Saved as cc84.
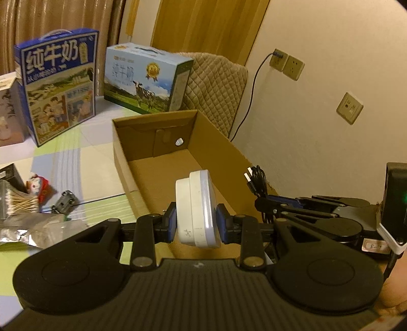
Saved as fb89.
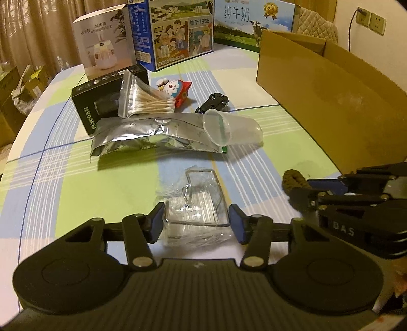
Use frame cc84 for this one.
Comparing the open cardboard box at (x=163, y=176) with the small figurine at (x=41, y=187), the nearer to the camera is the small figurine.
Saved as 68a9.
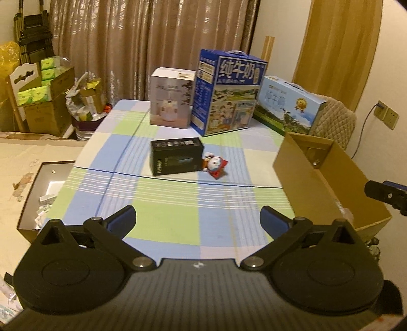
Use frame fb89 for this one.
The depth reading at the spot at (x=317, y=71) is 213mm.
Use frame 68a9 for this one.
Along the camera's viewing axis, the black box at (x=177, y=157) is 450mm out.
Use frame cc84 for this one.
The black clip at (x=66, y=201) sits 306mm from the camera.
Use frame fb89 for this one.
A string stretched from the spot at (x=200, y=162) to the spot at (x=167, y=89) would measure 142mm.
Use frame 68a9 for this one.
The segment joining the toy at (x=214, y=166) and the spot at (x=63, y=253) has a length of 435mm.
